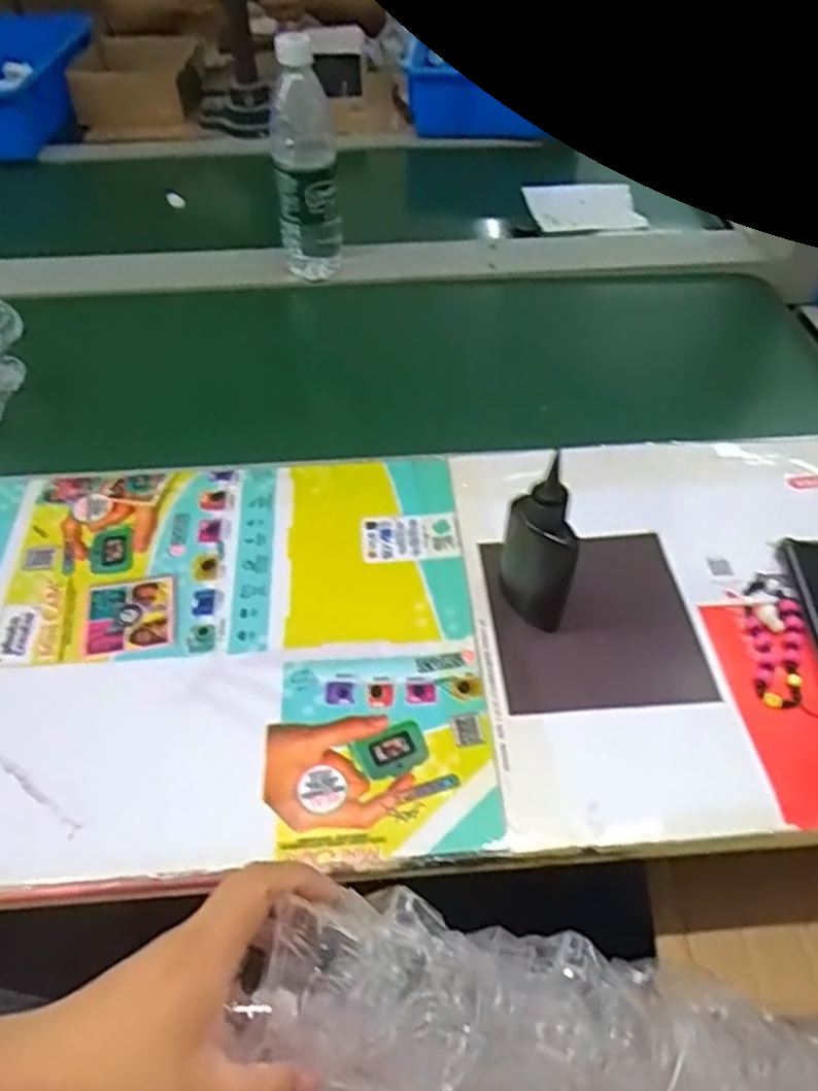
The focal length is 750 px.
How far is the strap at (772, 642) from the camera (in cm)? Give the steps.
Endpoints: (762, 573), (791, 709)
Real size ≈ 9.5 cm
Size in the image = √((791 - 762)² + (709 - 573)²) = 139 px
Distance = focal length · real size / size in the image = 750 · 9.5 / 139 = 51.3 cm
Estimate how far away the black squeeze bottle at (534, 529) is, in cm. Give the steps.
Endpoints: (557, 449), (526, 623)
Real size ≈ 11.5 cm
Size in the image = √((557 - 526)² + (623 - 449)²) = 177 px
Distance = focal length · real size / size in the image = 750 · 11.5 / 177 = 48.7 cm
